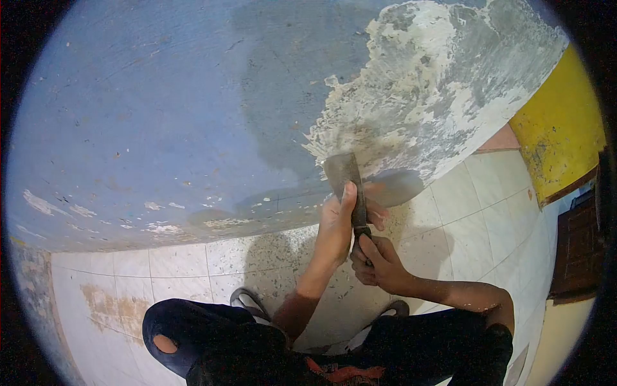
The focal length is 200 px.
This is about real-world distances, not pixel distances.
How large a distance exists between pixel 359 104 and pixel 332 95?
0.105 feet

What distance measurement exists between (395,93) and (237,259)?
649 mm

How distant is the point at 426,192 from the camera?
71.9 centimetres

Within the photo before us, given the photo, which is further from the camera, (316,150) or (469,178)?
(469,178)

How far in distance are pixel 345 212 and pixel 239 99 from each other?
0.18 meters

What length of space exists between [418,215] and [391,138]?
572 mm

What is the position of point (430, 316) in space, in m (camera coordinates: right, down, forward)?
(0.440, 0.435, 0.523)

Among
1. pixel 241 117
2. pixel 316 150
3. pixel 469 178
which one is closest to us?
pixel 241 117

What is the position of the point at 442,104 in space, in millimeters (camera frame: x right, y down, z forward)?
(156, -108, 175)

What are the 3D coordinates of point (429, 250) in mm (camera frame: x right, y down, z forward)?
(462, 205, 643)

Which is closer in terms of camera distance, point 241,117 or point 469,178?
point 241,117

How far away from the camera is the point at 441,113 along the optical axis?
0.625ft

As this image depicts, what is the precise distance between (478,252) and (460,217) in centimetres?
20.2

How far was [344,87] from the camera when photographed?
0.15 m

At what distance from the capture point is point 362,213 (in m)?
0.27

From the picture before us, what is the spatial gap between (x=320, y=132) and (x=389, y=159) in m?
0.15

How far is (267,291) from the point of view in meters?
0.59

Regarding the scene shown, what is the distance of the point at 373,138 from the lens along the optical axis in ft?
0.76

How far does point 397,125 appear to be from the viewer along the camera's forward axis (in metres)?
0.21

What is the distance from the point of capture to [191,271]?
0.60 metres

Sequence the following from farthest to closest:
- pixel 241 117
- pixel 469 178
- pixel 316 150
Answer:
pixel 469 178
pixel 316 150
pixel 241 117

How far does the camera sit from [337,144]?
0.769 feet

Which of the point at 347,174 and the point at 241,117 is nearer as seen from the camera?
the point at 241,117
